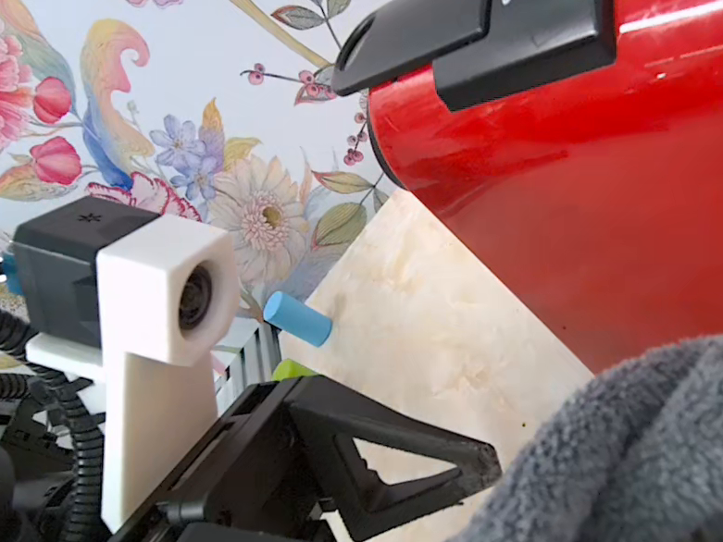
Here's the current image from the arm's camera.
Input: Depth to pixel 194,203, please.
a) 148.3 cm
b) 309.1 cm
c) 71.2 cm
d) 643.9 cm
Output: c
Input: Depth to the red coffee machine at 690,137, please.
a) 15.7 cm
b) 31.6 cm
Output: a
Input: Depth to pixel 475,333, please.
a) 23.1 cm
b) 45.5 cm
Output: b
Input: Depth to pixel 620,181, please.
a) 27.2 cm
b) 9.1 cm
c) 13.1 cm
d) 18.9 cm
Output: d
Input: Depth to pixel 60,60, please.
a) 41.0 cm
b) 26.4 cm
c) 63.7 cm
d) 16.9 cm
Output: c
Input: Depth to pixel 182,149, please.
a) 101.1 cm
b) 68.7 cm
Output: b
